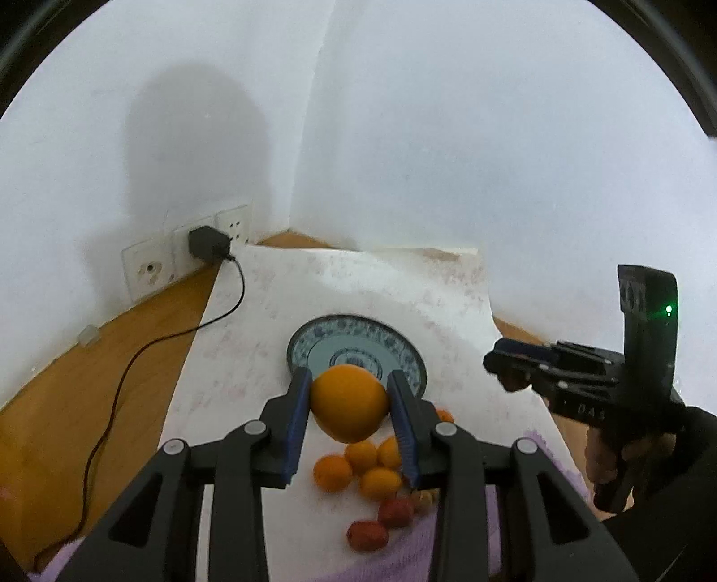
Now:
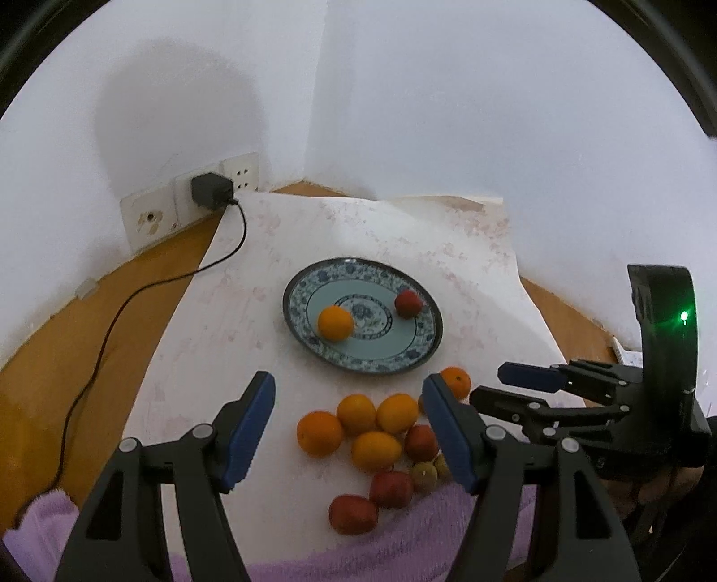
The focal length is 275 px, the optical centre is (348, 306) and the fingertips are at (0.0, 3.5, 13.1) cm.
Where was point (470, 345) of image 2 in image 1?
[451, 387]
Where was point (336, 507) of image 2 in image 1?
[352, 531]
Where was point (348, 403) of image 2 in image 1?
[354, 446]
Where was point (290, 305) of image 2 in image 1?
[293, 361]
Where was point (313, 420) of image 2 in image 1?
[326, 462]
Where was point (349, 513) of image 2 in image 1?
[364, 535]
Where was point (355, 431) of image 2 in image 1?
[361, 469]
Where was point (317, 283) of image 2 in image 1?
[313, 339]
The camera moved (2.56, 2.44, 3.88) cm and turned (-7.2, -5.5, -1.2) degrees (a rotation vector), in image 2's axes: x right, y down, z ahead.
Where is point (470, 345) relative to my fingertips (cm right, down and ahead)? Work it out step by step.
In image 1: (451, 387)
Lens distortion: too large to triangulate
Estimated depth ~ 30.6 cm
Right of the camera ~ 14.6 cm
Down from the camera ~ 4.7 cm
From the fingertips = (right, down, depth) - fingertips = (14.6, 4.7, 30.6) - (0.0, 3.5, 13.1) = (14.6, 1.2, 17.5) cm
Between the fingers? no
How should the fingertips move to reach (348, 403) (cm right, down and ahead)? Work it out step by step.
In image 1: (354, 446)
Lens distortion: small
With the camera's turn undone = (354, 446) rotated by (7.2, 5.5, 1.2) degrees = (377, 406)
Disparity in x = 377 - 348 = 29 px
Pixels from centre = 377 - 348 = 29 px
Depth = (focal length * move right - pixels from centre * move ahead) / disparity = (275 * 2.56 - 29 * 3.88) / 29 = (704 - 112.52) / 29 = 591.48 / 29 = 20.4 cm
Right of the camera ~ 0.0 cm
Down from the camera ~ 7.5 cm
From the fingertips = (right, down, depth) - fingertips = (0.0, 7.5, 20.4) - (0.0, 3.5, 13.1) = (0.0, 4.0, 7.3) cm
Between the fingers? no
